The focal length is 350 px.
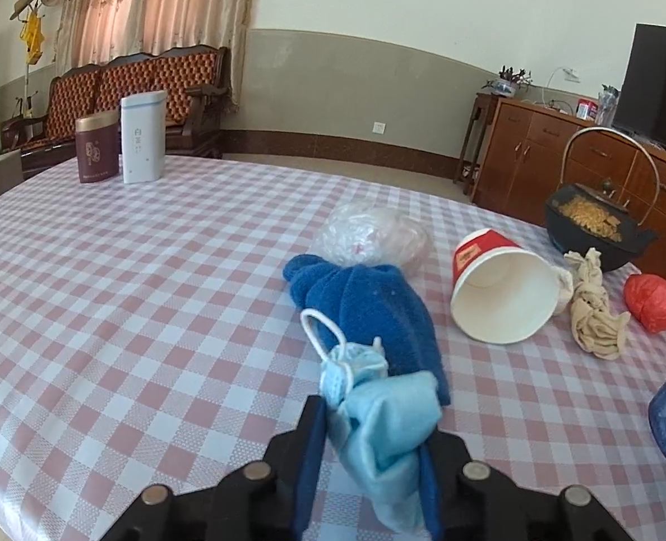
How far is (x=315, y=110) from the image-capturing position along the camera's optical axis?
230.6 centimetres

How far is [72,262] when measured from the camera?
23.6cm

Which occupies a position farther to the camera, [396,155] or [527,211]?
[396,155]

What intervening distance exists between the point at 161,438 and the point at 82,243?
238 mm

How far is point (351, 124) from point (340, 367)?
8.285 ft

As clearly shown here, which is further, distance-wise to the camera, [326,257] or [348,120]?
[348,120]

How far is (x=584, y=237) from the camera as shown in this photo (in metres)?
0.331

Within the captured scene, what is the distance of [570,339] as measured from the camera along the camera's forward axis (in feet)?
0.732

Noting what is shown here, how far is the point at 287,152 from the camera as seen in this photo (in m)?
2.453

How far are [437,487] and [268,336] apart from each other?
14.4 cm

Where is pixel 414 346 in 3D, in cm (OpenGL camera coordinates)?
(3.6, -3.3, -14.6)

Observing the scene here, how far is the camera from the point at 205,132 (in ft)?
6.310

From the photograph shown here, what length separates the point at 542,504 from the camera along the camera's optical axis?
0.054 meters

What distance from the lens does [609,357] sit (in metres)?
0.192

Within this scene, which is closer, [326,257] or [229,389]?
[229,389]

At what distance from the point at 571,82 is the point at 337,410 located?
2476mm

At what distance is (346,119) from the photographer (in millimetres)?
2348

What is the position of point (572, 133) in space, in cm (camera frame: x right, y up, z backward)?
(105.1, 67.6, -119.3)

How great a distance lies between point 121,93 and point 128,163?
7.527 ft

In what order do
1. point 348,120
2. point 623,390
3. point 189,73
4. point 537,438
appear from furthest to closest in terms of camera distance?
point 348,120
point 189,73
point 623,390
point 537,438

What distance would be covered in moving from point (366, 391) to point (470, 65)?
9.013 feet

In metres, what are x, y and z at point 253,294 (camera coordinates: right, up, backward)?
(-0.054, -0.015, -0.229)

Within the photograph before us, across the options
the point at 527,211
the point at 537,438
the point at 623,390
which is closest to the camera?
the point at 537,438
